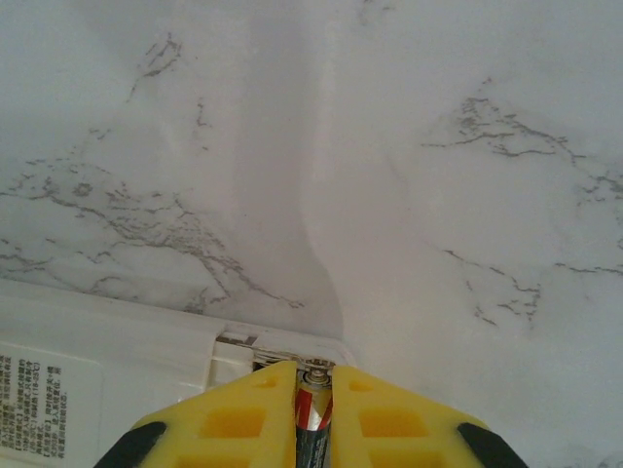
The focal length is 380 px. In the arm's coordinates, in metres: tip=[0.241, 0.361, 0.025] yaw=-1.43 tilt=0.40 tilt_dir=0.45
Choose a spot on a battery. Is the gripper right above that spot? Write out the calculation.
Battery: at (314, 399)
Going straight down, the gripper lands at: (313, 385)
Error right in the image ≈ 0.001 m
Error up in the image ≈ -0.003 m
Image right, in the arm's axes = (cos(yaw), sin(yaw)) = (cos(-1.43), sin(-1.43)) = (0.140, -0.990)
Image up, in the arm's axes = (-sin(yaw), cos(yaw)) = (0.990, 0.140)
Move = error right × image right + error up × image up = 0.001 × (0.140, -0.990) + (-0.003) × (0.990, 0.140) = (-0.003, -0.001) m
Goal = tip + move = (0.241, 0.361) + (-0.003, -0.001) = (0.238, 0.360) m
Distance to move = √((-0.003)² + (-0.001)²) = 0.003 m
Lined up (within 0.02 m)? 0.003 < 0.02, so yes
